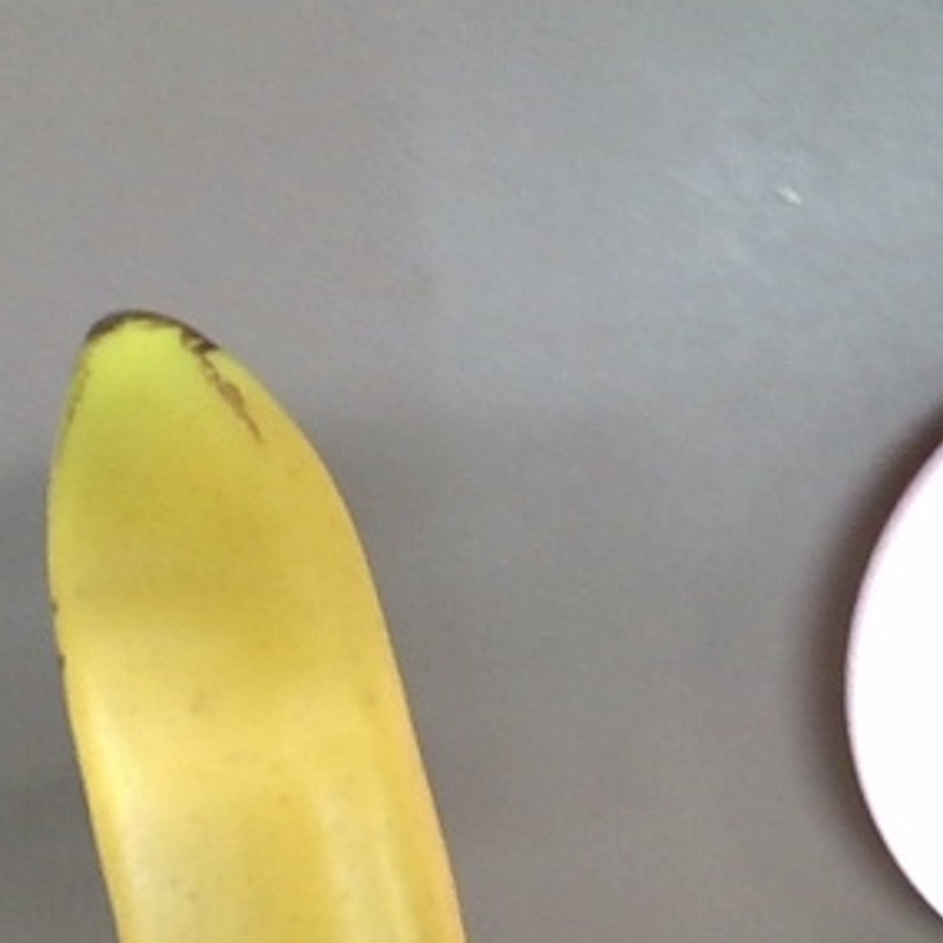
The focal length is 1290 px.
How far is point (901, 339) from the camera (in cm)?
35.6
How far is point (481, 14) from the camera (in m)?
0.348
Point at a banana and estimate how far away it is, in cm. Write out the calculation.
Pixel: (263, 815)
Edges: (107, 877), (439, 834)
Size in the image = √((439 − 107)² + (877 − 834)²) = 335 px
True size ≈ 3.4 cm
Distance from the camera = focal length × true size ÷ size in the image = 1290 × 3.4 ÷ 335 = 13.1 cm
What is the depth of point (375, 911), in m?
0.125
